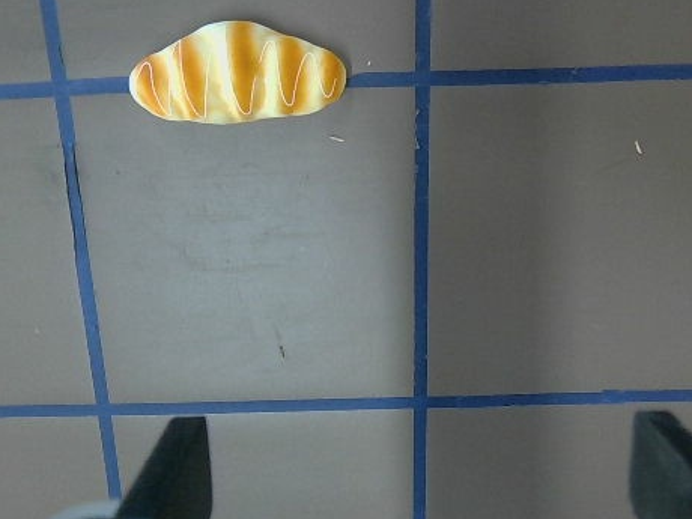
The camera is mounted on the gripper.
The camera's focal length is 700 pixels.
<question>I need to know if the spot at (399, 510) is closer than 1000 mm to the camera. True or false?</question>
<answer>True.</answer>
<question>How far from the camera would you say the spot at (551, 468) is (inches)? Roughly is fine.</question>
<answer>Maybe 22 in.</answer>
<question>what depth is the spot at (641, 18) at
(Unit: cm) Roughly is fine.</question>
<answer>Approximately 45 cm.</answer>
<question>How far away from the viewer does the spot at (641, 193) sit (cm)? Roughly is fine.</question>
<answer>49 cm.</answer>
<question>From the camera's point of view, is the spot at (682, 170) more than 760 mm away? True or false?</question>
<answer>False.</answer>
